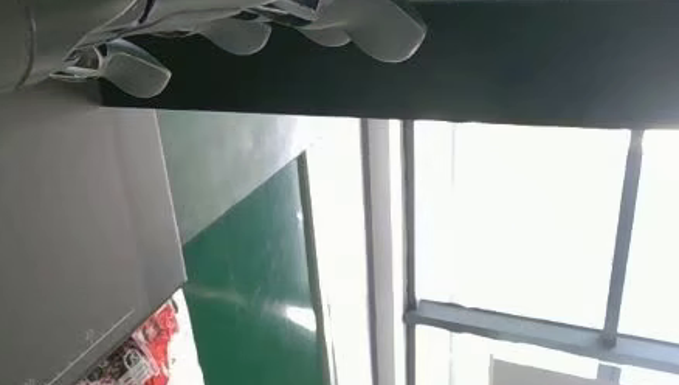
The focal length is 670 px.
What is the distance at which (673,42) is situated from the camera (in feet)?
0.793

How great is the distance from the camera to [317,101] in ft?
0.999

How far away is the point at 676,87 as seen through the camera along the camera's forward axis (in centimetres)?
24.7

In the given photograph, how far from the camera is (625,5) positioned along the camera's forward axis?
243 millimetres

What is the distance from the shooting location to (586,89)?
25.8 centimetres

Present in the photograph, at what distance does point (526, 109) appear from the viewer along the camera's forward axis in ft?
0.884

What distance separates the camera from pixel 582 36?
0.826ft
